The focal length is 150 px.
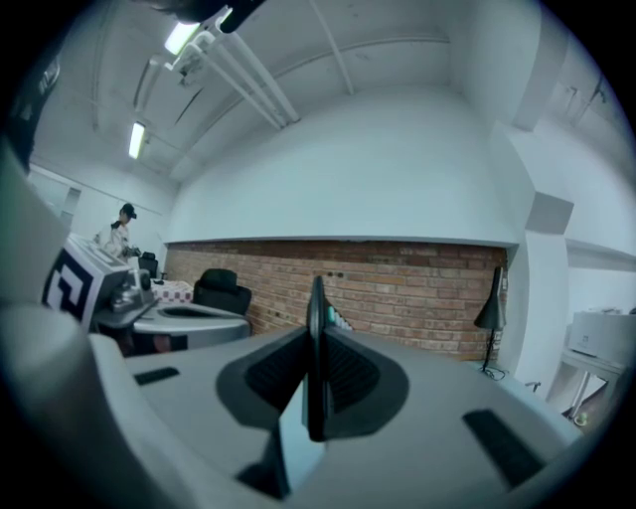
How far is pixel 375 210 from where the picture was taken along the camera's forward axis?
0.771 m

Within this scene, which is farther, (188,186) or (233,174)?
(188,186)

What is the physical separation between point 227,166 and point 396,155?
2.083m

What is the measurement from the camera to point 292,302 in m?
1.006

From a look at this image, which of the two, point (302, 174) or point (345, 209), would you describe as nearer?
point (345, 209)

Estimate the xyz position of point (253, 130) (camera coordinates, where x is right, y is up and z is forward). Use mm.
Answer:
(-935, 1754, 1656)

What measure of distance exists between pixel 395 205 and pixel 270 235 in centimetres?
82.8

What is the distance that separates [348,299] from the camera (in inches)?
33.81

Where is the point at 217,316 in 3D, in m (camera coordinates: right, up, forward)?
(-0.099, -0.061, 0.121)

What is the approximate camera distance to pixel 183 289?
142.4 centimetres

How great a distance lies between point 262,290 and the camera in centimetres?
113.7

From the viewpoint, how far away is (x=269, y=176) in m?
1.206

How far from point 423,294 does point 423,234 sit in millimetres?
327

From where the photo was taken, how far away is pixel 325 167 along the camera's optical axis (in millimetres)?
969

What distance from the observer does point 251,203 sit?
1226mm

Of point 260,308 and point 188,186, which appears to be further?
point 188,186

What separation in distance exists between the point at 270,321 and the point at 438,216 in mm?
1279

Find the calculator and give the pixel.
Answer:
[335, 318]
